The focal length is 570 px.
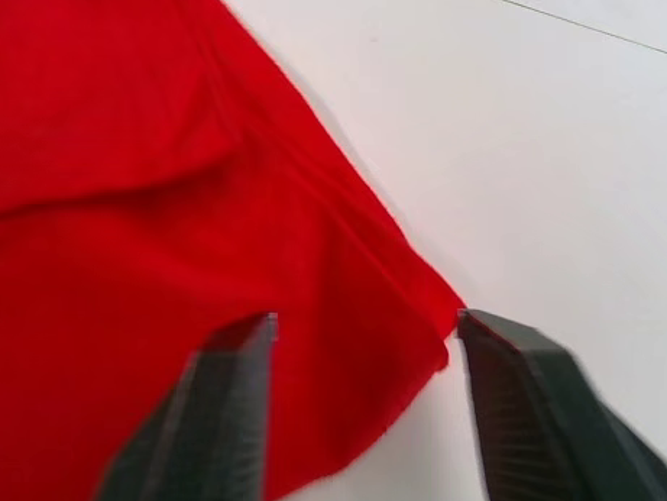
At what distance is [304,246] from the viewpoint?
0.402ft

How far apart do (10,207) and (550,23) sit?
158 mm

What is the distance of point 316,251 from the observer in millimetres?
122

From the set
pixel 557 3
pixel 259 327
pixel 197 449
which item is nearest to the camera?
pixel 197 449

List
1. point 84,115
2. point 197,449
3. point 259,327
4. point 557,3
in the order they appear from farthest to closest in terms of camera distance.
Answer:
point 557,3, point 84,115, point 259,327, point 197,449

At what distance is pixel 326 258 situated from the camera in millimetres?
121

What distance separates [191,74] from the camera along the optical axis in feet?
0.459

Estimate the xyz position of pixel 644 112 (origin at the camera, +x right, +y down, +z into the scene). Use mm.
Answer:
(91, -40, 166)

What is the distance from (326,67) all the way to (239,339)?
102mm

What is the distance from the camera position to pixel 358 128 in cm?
15.0

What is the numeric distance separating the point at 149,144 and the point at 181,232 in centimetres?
2.3

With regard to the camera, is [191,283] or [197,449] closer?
[197,449]

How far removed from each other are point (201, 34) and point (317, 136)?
0.041 m

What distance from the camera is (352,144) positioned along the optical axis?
0.147 metres

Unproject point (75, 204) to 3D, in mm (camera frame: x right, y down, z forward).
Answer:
(-53, -9, 118)

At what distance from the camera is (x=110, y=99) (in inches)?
5.25

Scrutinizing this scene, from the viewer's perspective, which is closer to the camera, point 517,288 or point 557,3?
point 517,288

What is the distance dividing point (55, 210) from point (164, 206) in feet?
0.071

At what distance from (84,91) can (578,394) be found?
0.401 feet

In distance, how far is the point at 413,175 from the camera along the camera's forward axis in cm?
14.5

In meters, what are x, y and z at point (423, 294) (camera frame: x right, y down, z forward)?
(0.019, 0.010, 0.122)

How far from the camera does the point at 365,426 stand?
0.336 feet

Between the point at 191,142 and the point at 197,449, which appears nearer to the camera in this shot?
the point at 197,449
